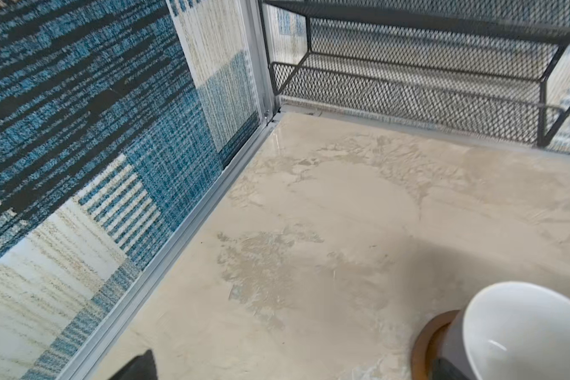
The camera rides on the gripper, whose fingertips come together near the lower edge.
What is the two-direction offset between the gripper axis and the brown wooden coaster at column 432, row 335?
right by 131 mm; down by 122 mm
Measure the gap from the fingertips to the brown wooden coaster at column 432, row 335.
215 mm
